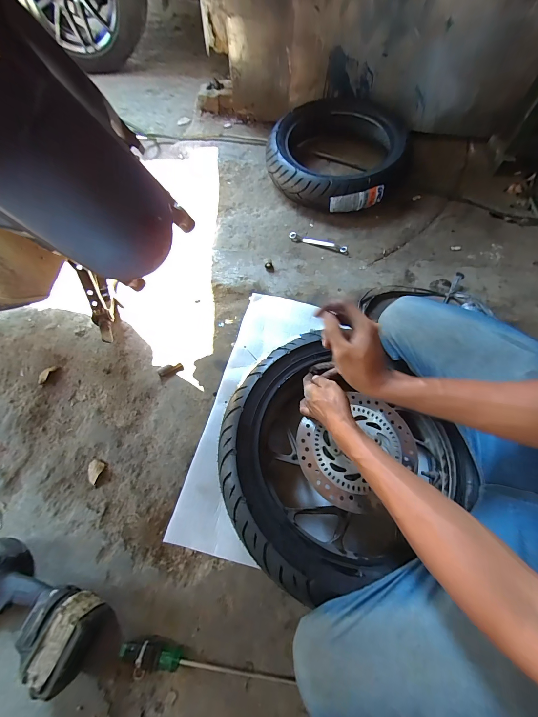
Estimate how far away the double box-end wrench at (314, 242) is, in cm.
94.5
